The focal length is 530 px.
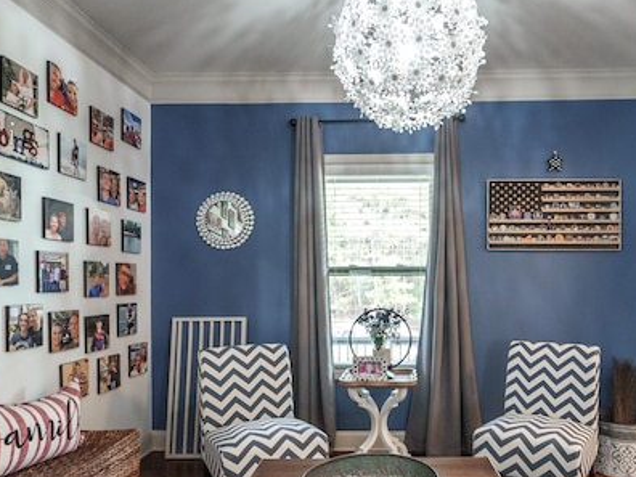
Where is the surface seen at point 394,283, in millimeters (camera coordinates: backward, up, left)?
(-4018, -346, -590)

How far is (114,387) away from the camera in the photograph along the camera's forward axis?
11.9ft

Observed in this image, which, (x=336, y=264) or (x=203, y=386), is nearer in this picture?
(x=203, y=386)

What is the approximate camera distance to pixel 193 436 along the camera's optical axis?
3.93 m

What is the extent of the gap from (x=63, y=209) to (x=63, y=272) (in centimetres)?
34

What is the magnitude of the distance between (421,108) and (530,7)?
1.37 m

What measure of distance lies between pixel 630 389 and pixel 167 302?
3330 millimetres

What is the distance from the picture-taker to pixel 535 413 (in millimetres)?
3242

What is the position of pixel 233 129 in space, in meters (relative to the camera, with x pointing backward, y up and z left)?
(-4.19, 0.81, 0.61)

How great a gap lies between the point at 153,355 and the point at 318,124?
2124mm

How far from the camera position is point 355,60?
81.5 inches

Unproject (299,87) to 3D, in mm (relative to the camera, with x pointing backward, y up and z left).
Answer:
(-4104, 1118, 119)

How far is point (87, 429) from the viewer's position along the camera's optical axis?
3.30 meters

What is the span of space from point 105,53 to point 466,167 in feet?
8.29

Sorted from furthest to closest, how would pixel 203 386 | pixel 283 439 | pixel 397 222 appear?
pixel 397 222 > pixel 203 386 > pixel 283 439

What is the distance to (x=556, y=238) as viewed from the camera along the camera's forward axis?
3.73m

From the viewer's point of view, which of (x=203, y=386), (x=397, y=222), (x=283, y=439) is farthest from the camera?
(x=397, y=222)

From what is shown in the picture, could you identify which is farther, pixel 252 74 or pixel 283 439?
pixel 252 74

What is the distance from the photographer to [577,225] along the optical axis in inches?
147

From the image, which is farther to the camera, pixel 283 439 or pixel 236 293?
pixel 236 293

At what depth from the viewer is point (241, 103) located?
4.19 m

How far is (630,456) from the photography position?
3065 mm

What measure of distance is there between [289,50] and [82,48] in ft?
4.01
